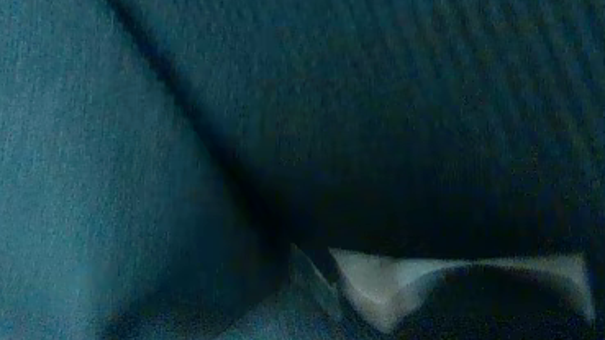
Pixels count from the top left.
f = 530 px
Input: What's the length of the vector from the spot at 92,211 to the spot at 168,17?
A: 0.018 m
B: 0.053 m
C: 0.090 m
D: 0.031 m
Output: B
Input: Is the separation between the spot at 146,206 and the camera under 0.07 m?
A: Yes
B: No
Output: B
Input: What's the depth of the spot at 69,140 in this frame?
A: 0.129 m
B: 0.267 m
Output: A
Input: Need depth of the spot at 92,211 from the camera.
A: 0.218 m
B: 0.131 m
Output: B
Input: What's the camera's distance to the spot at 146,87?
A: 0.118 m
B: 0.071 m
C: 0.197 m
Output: A
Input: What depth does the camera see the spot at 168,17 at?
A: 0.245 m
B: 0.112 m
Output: B
